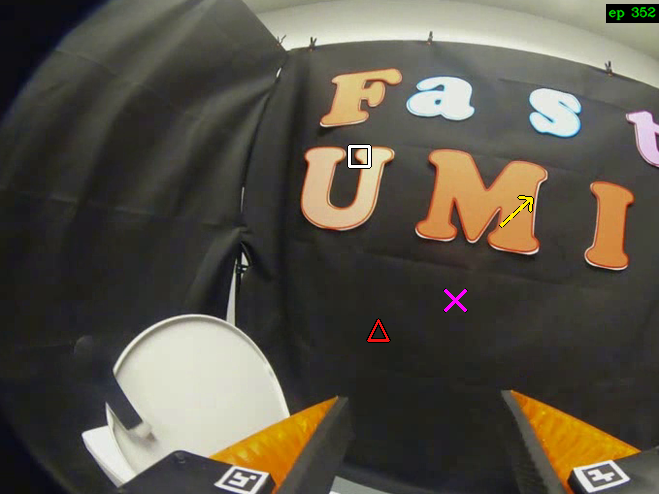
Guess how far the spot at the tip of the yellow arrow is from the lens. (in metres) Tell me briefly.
The camera is 0.829 meters from the spot at the tip of the yellow arrow.

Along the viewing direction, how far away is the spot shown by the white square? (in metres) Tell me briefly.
Looks like 1.136 meters.

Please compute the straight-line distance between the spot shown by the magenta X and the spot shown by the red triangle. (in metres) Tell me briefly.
Roughly 0.296 meters.

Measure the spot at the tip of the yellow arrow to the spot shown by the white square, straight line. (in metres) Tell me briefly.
0.641 meters

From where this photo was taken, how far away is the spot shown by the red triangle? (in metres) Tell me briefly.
About 1.042 meters from the camera.

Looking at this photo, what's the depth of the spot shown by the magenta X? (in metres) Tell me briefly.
I'd estimate 0.916 meters.

